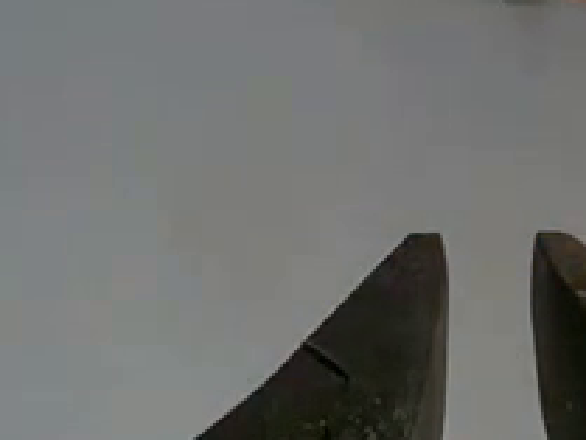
> I'm checking: pixel <121, 253> further than 5.3 in from the camera?
a) Yes
b) No
a
> Need depth of pixel <469, 144> from the camera.
a) 6 in
b) 11 in
c) 2 in
d) 4 in
b
> Can you tell how far pixel <189, 191> is from the camera?
a) 11 in
b) 6 in
a
> What's the depth of pixel <23, 256> in this frame?
a) 12 in
b) 8 in
c) 17 in
a
> Distance between pixel <4, 121> and pixel <197, 413> please
a) 4 in
b) 9 in
a
> What's the z-distance of pixel <337, 149> from the camera?
a) 17 in
b) 11 in
b
> i need the depth for pixel <4, 121>
a) 1 in
b) 5 in
c) 2 in
d) 11 in
d
> What's the range from the camera to pixel <197, 413>?
a) 22 in
b) 12 in
c) 40 in
b
